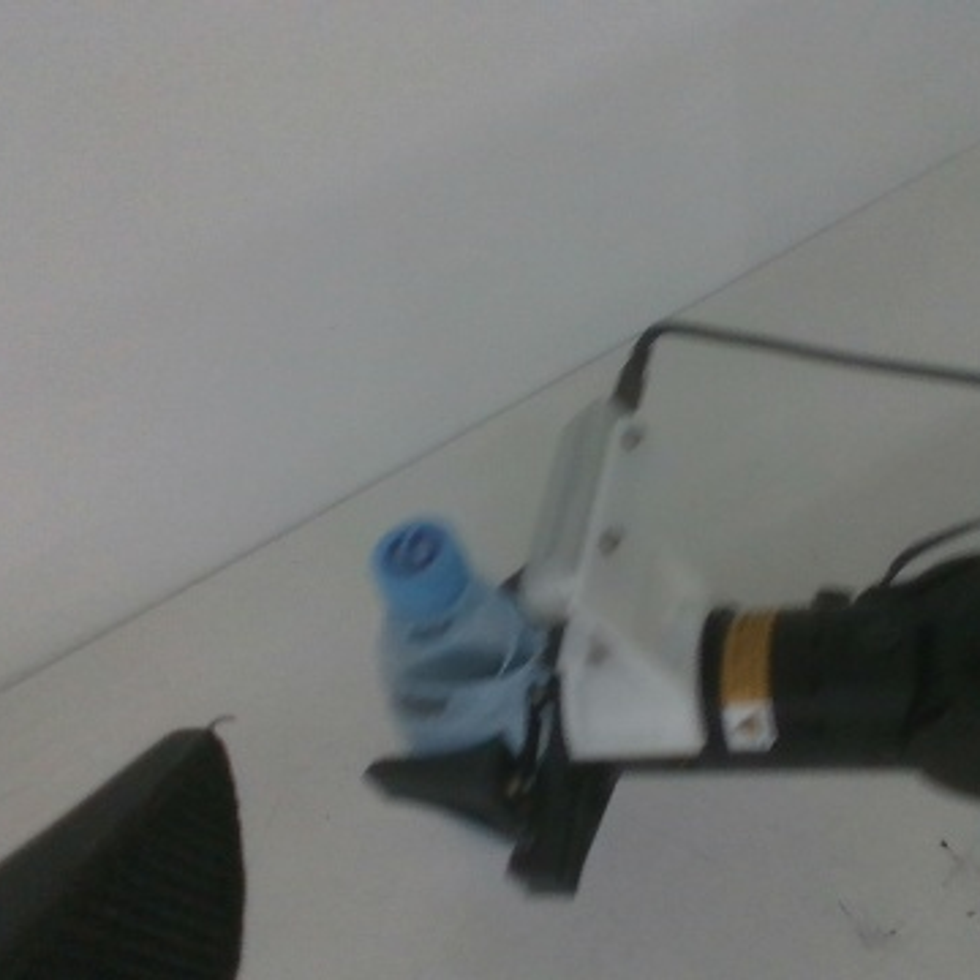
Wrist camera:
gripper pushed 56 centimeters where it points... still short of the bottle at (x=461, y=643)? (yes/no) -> No
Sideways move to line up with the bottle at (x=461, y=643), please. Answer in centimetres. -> 4.2 centimeters left
